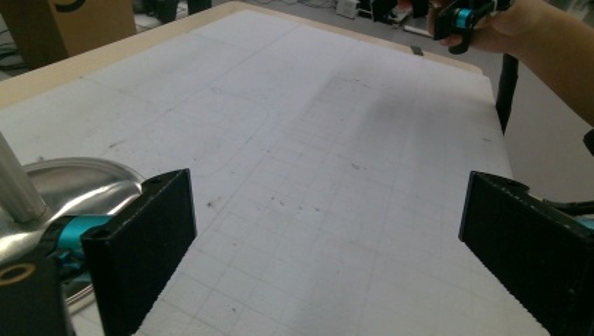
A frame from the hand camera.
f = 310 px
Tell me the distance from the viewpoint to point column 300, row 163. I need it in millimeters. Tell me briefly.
Point column 300, row 163 sits about 303 millimetres away.
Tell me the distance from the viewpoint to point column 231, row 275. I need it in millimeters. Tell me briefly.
Point column 231, row 275 sits about 207 millimetres away.
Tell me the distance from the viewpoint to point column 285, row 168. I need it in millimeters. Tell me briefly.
Point column 285, row 168 sits about 294 millimetres away.
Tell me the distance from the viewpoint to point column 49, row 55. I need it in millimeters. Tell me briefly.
Point column 49, row 55 sits about 1395 millimetres away.
